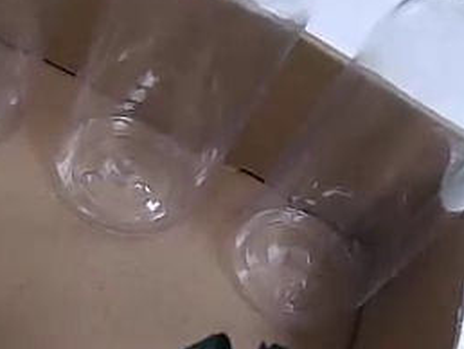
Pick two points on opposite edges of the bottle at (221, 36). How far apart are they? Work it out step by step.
Real span ≈ 4.2 cm
Edges: (109, 1), (284, 56)
Apparent span = √((284 − 109)² + (56 − 1)²) = 183 px
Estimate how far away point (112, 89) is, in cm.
20.3
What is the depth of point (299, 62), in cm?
22.4
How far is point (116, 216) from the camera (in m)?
0.23
